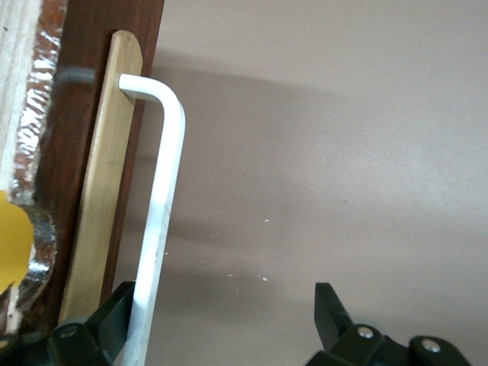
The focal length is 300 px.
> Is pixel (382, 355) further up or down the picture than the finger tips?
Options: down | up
down
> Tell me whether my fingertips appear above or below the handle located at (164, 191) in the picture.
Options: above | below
below
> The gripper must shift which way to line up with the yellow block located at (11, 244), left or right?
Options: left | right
left
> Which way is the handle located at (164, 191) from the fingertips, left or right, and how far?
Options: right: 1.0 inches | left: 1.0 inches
left: 1.0 inches
